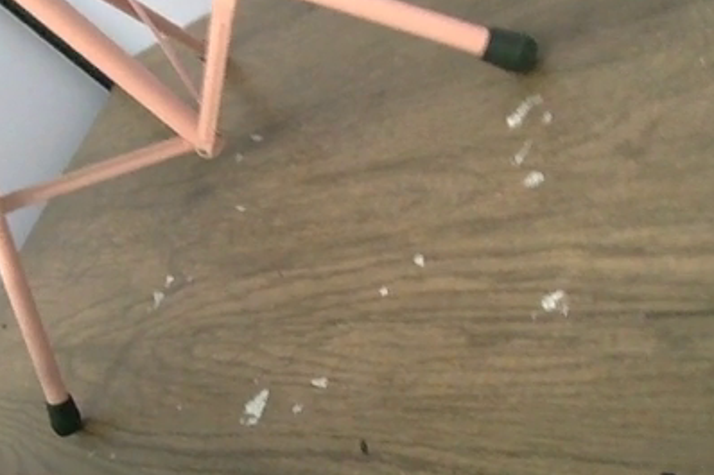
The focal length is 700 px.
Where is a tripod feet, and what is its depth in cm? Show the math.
Position in the image: (513, 51)
Edges: (488, 44), (537, 57)
Span in the image = √((537 − 488)² + (57 − 44)²) = 51 px
Real span ≈ 2.5 cm
Distance from the camera = focal length × real span / span in the image = 700 × 2.5 / 51 = 34.3 cm
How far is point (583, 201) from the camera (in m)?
0.287
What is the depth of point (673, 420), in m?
0.218
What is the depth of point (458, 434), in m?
0.269
